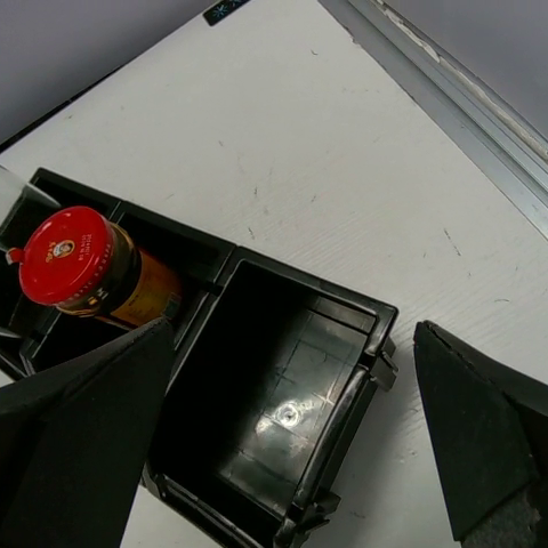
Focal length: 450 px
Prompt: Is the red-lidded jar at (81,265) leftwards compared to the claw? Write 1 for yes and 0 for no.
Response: 1

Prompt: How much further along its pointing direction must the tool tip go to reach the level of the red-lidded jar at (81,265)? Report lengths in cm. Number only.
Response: 9.1

